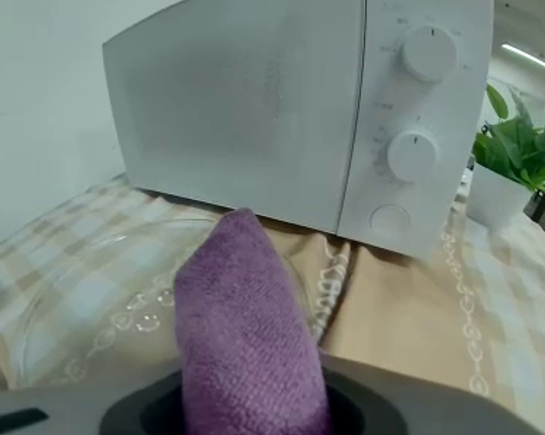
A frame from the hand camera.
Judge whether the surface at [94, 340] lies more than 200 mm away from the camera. nope
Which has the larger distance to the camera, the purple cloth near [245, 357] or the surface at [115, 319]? the surface at [115, 319]
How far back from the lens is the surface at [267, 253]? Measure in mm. 102 mm
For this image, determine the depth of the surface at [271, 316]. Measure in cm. 7.0 cm
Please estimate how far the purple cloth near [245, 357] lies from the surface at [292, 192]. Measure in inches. 7.3 in
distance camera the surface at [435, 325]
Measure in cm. 14.5 cm
